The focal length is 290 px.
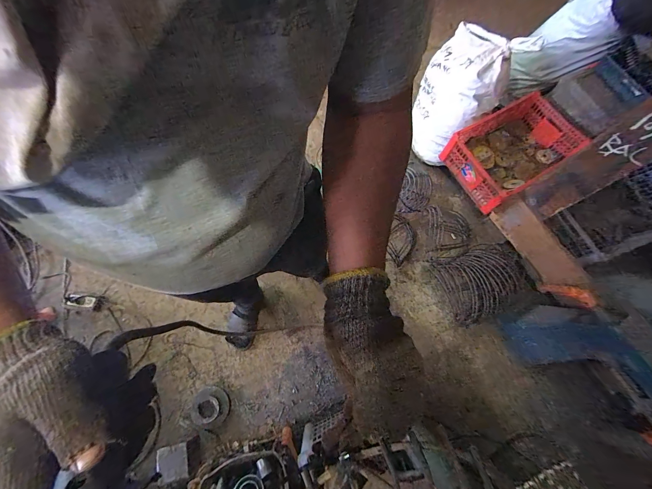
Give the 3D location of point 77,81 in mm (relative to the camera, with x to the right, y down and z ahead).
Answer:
(-110, -72, 126)

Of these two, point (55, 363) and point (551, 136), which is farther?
point (551, 136)

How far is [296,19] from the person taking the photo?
15.9 centimetres

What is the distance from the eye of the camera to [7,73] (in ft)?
0.387

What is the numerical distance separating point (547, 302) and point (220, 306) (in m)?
1.253

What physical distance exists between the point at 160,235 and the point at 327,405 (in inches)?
39.97

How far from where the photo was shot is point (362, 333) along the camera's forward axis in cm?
23.6

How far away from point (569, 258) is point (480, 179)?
38.9 centimetres

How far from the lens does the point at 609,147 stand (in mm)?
737

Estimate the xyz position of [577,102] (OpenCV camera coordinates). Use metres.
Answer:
(1.007, -0.570, 1.143)

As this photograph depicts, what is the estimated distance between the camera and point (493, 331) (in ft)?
3.703

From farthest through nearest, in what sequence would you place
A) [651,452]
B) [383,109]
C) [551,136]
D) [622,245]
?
[551,136], [622,245], [651,452], [383,109]

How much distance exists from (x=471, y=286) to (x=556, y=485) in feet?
3.067

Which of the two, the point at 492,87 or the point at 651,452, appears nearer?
the point at 651,452

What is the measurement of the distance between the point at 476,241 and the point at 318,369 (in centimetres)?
84.3

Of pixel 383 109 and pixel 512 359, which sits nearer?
pixel 383 109

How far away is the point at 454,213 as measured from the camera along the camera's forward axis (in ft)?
4.228

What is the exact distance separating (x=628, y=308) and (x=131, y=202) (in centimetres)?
122.1

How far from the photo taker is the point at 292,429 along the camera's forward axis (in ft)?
3.329

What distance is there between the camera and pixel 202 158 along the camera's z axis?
0.215 meters

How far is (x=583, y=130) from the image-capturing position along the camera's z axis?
3.541ft

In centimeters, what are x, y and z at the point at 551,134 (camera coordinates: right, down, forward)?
(89.6, -43.6, 113.6)

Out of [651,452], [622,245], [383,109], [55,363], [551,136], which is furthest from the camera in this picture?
[551,136]
